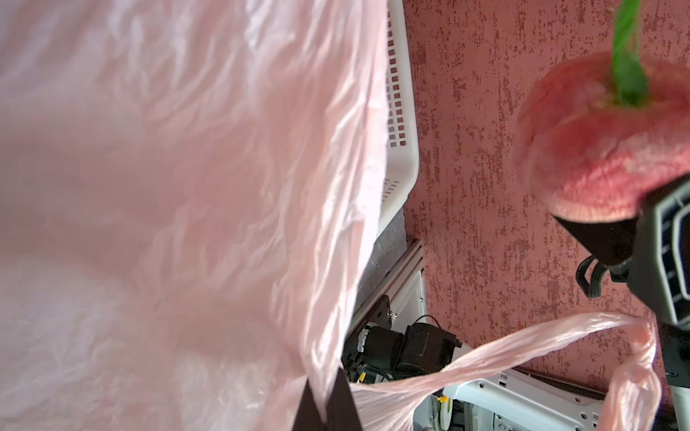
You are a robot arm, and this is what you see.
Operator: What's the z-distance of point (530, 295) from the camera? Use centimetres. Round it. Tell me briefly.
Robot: Roughly 73cm from the viewpoint.
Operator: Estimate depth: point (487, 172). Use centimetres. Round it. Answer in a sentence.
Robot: I'd estimate 69cm.
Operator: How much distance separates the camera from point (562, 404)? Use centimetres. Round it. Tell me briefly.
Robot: Roughly 43cm.
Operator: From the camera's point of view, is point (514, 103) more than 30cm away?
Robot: Yes.
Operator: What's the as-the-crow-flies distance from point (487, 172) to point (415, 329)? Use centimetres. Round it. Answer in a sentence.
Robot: That's roughly 35cm.
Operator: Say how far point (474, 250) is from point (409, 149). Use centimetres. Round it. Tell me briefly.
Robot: Approximately 38cm.
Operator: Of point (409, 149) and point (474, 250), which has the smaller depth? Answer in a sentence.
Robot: Point (409, 149) is nearer.
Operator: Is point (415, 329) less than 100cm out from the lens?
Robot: Yes.
